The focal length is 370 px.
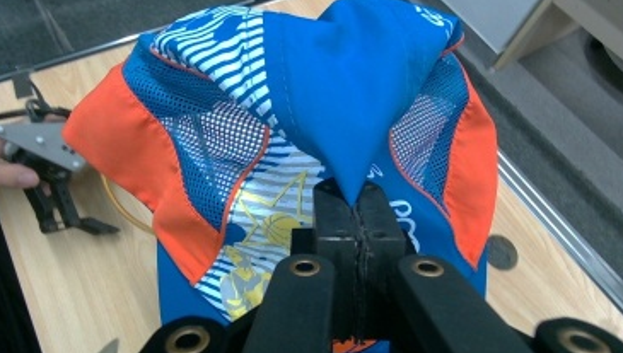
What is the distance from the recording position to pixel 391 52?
0.360ft

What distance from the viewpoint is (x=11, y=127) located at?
314mm

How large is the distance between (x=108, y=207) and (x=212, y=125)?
0.392 meters

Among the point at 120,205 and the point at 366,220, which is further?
the point at 120,205

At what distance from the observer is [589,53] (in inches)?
65.16

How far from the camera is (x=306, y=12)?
0.657 metres

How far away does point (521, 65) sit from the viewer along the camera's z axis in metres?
1.555

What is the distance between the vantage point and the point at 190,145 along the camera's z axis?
13.1 centimetres

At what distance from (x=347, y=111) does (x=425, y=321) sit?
6.2 cm

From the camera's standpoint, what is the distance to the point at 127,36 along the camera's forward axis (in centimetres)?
136.8

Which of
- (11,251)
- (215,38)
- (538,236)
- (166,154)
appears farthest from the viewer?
(538,236)

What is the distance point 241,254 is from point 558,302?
0.494 m

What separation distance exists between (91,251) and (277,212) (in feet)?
1.273

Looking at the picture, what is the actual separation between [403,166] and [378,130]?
0.036 metres

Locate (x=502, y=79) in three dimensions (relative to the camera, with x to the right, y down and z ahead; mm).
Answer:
(774, -394, 1500)

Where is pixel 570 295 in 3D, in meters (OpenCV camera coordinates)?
(0.336, 0.155, 0.472)

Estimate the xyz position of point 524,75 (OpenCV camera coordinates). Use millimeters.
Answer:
(881, -416, 1527)

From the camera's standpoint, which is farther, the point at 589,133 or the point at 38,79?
the point at 589,133

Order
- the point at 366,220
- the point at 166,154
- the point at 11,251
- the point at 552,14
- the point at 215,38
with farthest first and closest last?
the point at 552,14, the point at 11,251, the point at 166,154, the point at 215,38, the point at 366,220

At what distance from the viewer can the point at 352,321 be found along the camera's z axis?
8.3cm

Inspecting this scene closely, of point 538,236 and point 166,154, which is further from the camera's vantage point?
point 538,236

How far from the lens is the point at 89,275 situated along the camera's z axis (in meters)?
0.410

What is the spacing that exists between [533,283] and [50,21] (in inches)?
65.61
